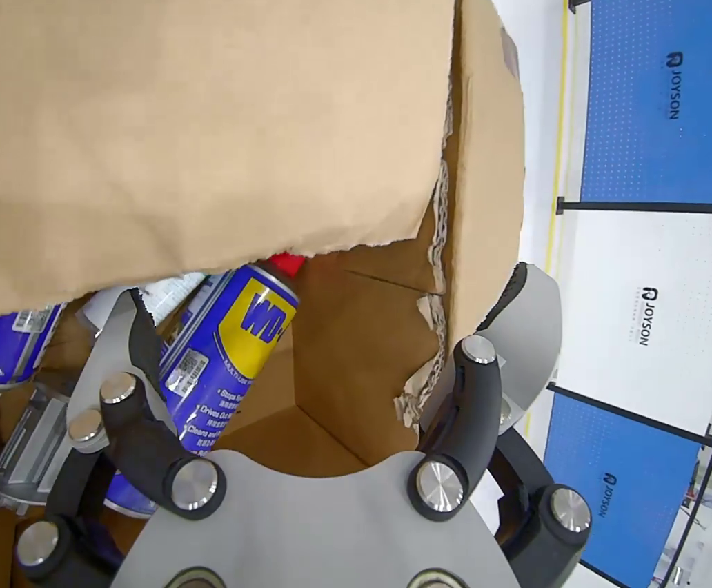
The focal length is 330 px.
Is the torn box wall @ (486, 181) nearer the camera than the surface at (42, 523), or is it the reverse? The surface at (42, 523) is closer to the camera.
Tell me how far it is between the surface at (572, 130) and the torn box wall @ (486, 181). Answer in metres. 2.822 metres or so.
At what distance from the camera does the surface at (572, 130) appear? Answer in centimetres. It's 232.2 centimetres away.
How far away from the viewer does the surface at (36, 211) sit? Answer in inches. It's roughly 2.6 inches from the lens.
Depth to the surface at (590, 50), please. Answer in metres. About 2.112 metres from the camera.
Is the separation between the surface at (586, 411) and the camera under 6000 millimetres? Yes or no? Yes
